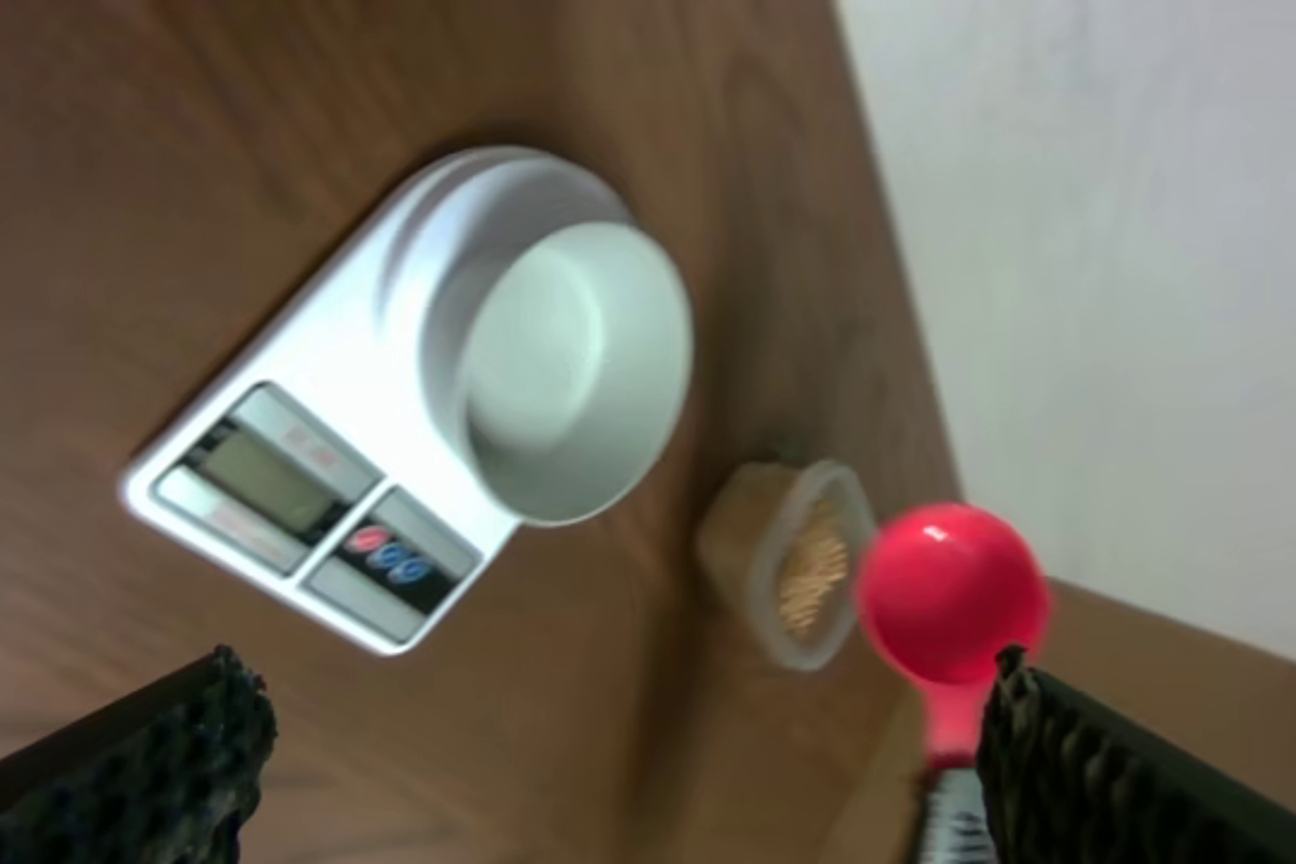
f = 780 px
**Question:** Could a parallel gripper set to 5 cm close around the white scale at (315, 478)?
**Answer:** No

**Question:** How far away from the viewer does the white scale at (315, 478) sit (cm)? Roughly is fine. Leave out the unit.
**Answer:** 30

**Question:** Along its longest axis, how long is the white scale at (315, 478) (cm)? Roughly is fine. Leave out the unit.
**Answer:** 20

**Question:** Compute the depth of the scoop at (954, 601) in camera coordinates. (Unit: cm) Roughly is fine. Leave out the unit.
**Answer:** 28

